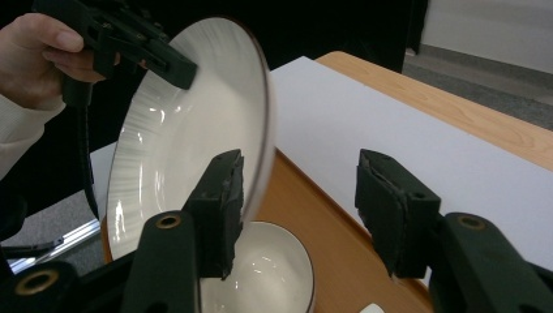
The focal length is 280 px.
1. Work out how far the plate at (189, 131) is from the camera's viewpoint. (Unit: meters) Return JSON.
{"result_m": 0.222}
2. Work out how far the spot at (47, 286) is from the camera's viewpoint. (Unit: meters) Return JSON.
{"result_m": 0.050}
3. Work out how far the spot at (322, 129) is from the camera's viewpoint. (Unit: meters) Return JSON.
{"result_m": 0.462}
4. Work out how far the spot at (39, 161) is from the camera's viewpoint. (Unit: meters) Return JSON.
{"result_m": 1.168}
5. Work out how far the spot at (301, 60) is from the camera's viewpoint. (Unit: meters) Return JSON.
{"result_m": 0.653}
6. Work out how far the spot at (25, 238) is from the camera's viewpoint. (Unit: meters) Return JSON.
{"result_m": 1.390}
